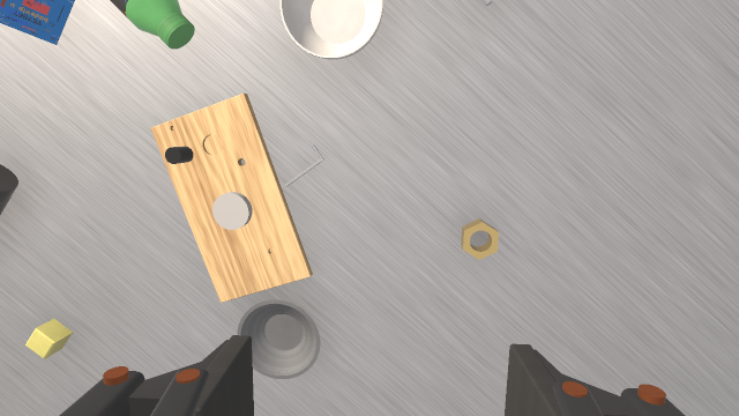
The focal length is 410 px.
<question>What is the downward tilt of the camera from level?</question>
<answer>~78°</answer>
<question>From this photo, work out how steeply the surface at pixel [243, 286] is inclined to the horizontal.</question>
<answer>~0°</answer>
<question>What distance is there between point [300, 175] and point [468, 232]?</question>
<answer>~0.172 metres</answer>
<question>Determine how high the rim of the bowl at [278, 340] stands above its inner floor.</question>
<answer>~0.017 metres</answer>
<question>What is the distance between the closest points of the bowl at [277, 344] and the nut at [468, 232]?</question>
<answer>~0.165 metres</answer>
